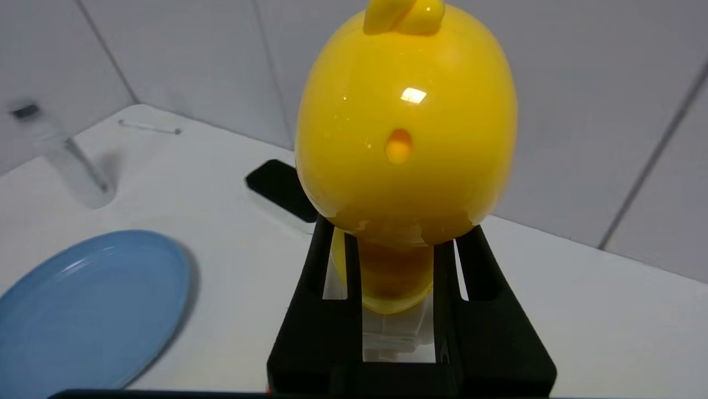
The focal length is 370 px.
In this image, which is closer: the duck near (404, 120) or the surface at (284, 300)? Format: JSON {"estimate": "duck near (404, 120)"}
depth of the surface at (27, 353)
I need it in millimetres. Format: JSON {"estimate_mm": 343}
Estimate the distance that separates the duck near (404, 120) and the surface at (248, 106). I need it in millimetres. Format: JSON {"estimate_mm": 513}
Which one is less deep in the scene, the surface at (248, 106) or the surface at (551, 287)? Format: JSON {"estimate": "surface at (551, 287)"}
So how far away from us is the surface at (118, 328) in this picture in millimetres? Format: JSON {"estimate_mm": 357}
